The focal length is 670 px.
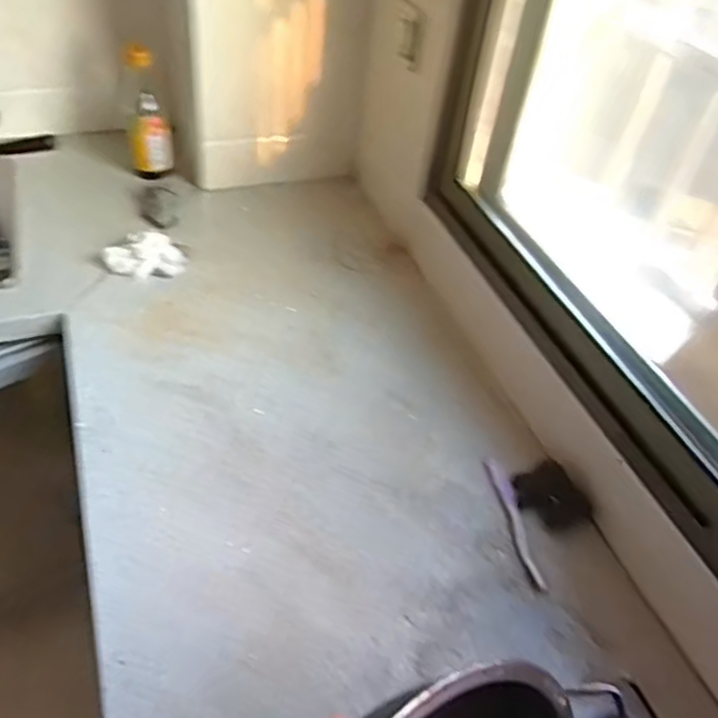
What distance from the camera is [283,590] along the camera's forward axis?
74.2 cm

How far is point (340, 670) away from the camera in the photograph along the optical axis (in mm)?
672

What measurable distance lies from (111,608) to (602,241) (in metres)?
0.866

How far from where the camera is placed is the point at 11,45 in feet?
4.354

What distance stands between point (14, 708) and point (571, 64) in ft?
5.371

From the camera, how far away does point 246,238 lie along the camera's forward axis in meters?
1.192

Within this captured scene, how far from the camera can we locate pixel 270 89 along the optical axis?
3.936 ft

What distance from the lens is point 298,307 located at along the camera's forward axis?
1.071 m

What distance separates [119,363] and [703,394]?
29.82 inches

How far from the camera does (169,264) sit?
1.098 metres

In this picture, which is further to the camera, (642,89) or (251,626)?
(642,89)

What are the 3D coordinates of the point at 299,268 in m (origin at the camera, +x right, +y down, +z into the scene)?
(-0.103, -0.158, 1.155)

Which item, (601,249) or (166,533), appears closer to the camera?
(166,533)

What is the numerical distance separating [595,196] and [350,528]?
2.161 feet

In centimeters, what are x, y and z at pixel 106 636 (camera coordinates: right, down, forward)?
(-25.6, 28.1, 67.5)

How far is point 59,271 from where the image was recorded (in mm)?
1078

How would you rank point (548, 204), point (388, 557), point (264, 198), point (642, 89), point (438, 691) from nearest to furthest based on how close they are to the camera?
1. point (438, 691)
2. point (388, 557)
3. point (642, 89)
4. point (548, 204)
5. point (264, 198)

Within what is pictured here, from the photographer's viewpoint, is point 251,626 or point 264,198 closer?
point 251,626

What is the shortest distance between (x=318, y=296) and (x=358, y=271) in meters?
0.118

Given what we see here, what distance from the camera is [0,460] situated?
141.1cm

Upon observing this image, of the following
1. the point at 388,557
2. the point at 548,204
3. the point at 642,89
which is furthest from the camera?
the point at 548,204

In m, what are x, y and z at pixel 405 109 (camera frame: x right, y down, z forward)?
(0.076, -0.413, 1.101)

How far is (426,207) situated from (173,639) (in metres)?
0.746
